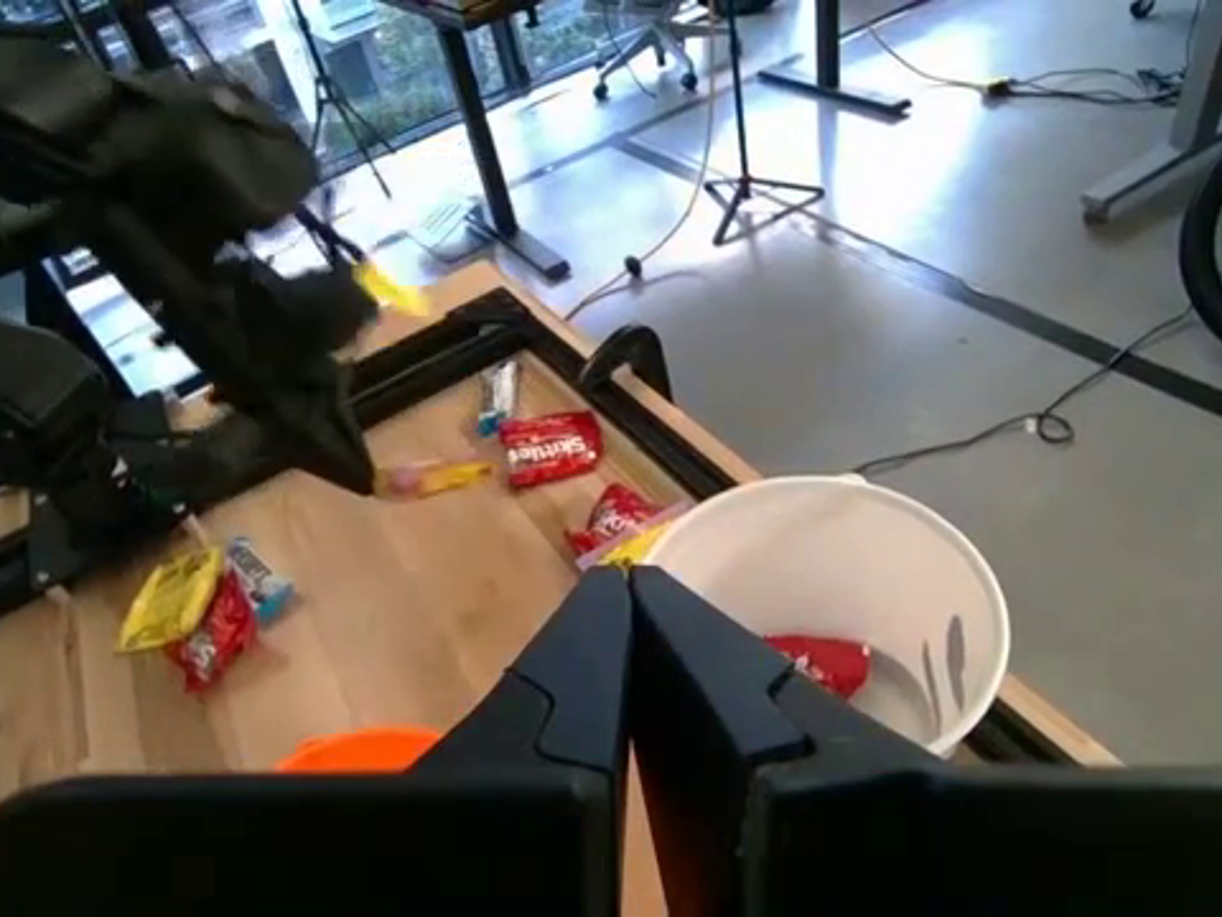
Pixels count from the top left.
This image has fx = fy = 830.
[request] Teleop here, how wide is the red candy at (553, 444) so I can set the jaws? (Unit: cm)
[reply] I'd put it at 6.9 cm.
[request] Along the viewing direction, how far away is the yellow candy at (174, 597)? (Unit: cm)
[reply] Roughly 57.9 cm.
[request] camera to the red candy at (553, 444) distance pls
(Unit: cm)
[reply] 60.6 cm.
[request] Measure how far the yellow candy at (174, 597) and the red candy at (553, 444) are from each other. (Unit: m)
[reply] Approximately 0.289 m.
